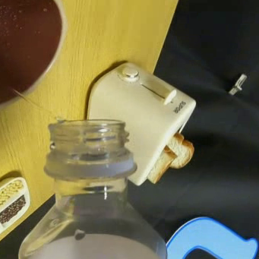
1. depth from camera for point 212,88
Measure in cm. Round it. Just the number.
104
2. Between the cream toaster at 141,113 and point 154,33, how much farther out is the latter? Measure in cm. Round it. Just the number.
14
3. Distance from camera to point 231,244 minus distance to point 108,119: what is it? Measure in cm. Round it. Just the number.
21
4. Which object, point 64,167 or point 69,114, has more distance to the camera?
point 69,114
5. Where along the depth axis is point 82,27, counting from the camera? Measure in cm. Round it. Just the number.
31
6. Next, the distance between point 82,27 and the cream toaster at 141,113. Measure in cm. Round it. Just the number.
18
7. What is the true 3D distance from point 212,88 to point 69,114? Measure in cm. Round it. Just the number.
78
